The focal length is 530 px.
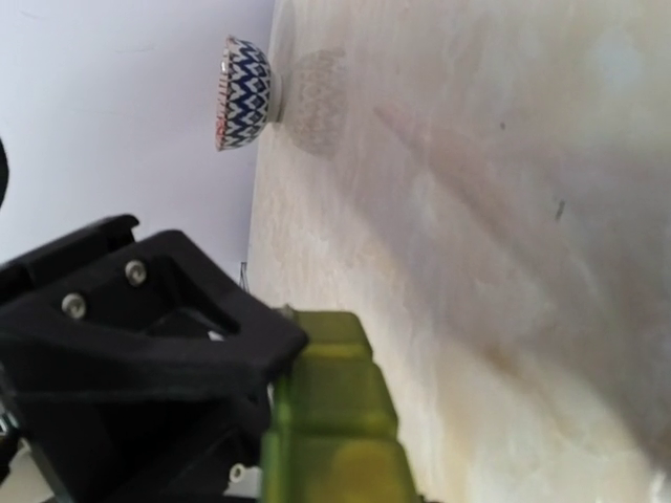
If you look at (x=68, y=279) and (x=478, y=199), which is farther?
(x=478, y=199)

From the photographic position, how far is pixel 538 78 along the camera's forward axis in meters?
0.133

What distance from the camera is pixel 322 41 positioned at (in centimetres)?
36.4

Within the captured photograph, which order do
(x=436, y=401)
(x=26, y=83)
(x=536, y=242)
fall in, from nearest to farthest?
(x=536, y=242) < (x=436, y=401) < (x=26, y=83)

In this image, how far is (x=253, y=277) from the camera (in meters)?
0.660

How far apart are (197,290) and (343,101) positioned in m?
0.203

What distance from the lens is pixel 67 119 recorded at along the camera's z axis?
632 millimetres

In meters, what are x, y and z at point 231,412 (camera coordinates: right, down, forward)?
(-0.034, 0.055, 0.177)

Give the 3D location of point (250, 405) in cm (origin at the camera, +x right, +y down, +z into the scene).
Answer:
(-2.8, 5.2, 17.9)

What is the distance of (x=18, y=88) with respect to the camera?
0.602 m

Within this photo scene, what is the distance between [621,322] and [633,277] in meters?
0.010

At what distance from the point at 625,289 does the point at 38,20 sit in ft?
2.287

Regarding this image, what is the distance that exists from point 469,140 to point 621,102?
0.217ft

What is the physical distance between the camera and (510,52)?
0.478 feet

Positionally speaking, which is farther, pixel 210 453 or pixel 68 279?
pixel 210 453

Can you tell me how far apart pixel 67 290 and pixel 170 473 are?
0.213 ft

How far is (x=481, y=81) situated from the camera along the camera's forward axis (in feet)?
0.527

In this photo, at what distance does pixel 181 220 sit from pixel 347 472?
26.70 inches

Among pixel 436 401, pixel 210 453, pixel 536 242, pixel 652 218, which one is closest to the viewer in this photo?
pixel 652 218

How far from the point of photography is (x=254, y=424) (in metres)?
0.169

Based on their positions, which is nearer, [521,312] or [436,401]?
[521,312]

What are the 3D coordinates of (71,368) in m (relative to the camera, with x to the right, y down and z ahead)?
(-0.060, 0.027, 0.115)

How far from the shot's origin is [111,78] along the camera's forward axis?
24.57 inches
